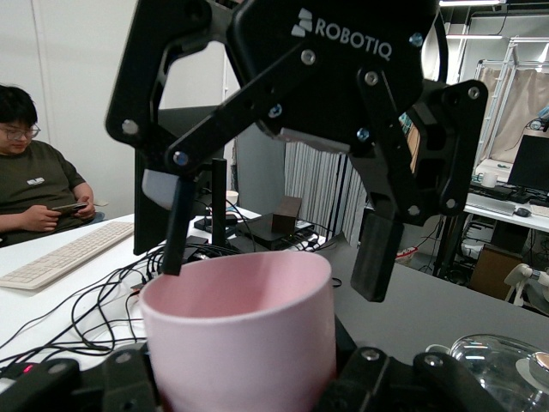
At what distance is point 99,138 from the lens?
7.301 ft

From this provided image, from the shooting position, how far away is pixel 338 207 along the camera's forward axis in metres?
1.214

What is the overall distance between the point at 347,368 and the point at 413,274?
3.564 ft

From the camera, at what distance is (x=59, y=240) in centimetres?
108.1

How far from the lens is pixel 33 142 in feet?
5.323

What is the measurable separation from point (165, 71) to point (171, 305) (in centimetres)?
9.4

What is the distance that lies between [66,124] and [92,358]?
1875mm

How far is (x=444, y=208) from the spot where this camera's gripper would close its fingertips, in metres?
0.115

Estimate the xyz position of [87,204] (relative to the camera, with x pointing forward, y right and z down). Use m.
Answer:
(1.521, -0.876, -0.022)

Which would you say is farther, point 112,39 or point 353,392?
point 112,39

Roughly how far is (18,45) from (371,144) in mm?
2302

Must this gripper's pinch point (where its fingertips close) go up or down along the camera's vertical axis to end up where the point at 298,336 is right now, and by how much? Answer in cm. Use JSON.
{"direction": "up", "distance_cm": 2.6}

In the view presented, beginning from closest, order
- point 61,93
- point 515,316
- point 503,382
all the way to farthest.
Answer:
1. point 503,382
2. point 515,316
3. point 61,93

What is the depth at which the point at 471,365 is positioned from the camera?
0.523 metres

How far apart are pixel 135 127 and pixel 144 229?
26.53 inches

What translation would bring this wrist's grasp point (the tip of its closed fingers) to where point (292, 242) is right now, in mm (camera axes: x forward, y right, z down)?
(990, 61, 52)

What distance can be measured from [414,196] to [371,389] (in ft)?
0.313

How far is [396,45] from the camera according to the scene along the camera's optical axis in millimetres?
148

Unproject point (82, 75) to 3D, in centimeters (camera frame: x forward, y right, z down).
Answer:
(204.3, -120.7, -82.8)

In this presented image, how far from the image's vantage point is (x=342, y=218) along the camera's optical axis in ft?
4.026

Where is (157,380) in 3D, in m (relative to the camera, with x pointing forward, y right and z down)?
(0.102, -0.037, 0.053)

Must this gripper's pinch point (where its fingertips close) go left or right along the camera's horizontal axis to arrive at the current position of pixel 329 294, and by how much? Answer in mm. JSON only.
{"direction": "right", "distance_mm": 27}

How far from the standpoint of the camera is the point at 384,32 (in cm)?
14.5

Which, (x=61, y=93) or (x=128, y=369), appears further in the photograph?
(x=61, y=93)

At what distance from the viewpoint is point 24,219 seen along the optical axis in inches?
52.92

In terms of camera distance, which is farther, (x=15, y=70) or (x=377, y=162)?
(x=15, y=70)

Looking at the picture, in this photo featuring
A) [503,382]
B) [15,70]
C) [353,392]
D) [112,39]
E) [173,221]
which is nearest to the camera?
[353,392]
